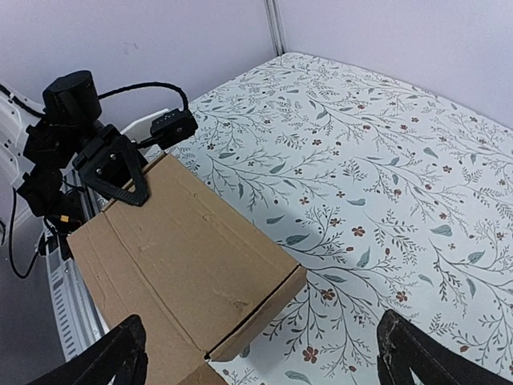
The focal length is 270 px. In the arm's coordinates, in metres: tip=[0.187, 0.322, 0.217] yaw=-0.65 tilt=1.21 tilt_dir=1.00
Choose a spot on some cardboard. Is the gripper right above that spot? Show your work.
Cardboard: pixel (179, 261)
Where the gripper would land: (300, 375)
Gap right in the image ~ -0.075 m
Gap up in the image ~ 0.074 m
Image right, in the arm's axes = (cos(yaw), sin(yaw)) = (cos(-0.65), sin(-0.65)) = (0.796, -0.605)
Image up, in the arm's axes = (-sin(yaw), cos(yaw)) = (0.605, 0.796)
Move = gap right * image right + gap up * image up = -0.075 * (0.796, -0.605) + 0.074 * (0.605, 0.796) = (-0.015, 0.104) m
Target = tip + move = (0.187, 0.322) + (-0.015, 0.104) = (0.172, 0.426) m
Distance to move = sqrt((-0.015)**2 + 0.104**2) = 0.105 m
Lined up (within 0.02 m)? 0.105 >= 0.02, so no
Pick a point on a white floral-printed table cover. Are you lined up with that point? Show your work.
White floral-printed table cover: pixel (380, 180)
Where the gripper would land: (300, 375)
Gap right in the image ~ 0.151 m
Gap up in the image ~ 0.253 m
Image right, in the arm's axes = (cos(yaw), sin(yaw)) = (cos(-0.65), sin(-0.65)) = (0.796, -0.605)
Image up, in the arm's axes = (-sin(yaw), cos(yaw)) = (0.605, 0.796)
Move = gap right * image right + gap up * image up = 0.151 * (0.796, -0.605) + 0.253 * (0.605, 0.796) = (0.273, 0.110) m
Target = tip + move = (0.187, 0.322) + (0.273, 0.110) = (0.460, 0.432) m
Distance to move = sqrt(0.273**2 + 0.110**2) = 0.294 m
Lined up (within 0.02 m)? 0.294 >= 0.02, so no
